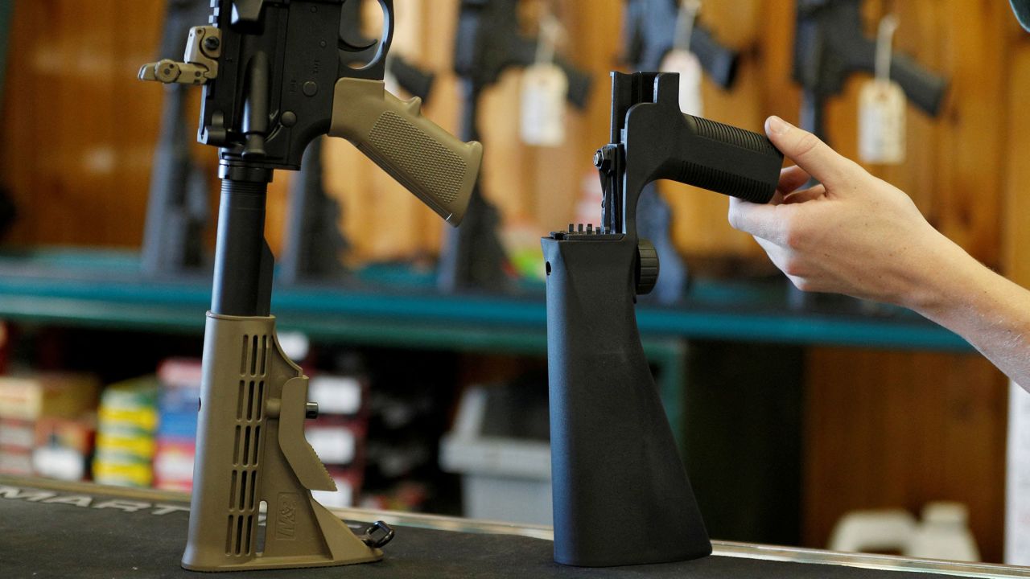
Estimate the distance from the camera to the white price tag at (882, 123).
=> 1.62 m
Tell me how far into the scene the tan buttstock at (258, 462) sits, measured from the camera.
=> 1.00 m
Estimate the distance from the camera to the tan pistol grip at (407, 145).
=> 1.02 m
How far off is the spot at pixel (875, 57) from whoever took this picture?
=> 1.63 m
I want to know how far the tan buttstock at (258, 462) is from the white price tag at (882, 123).
=> 0.86 m
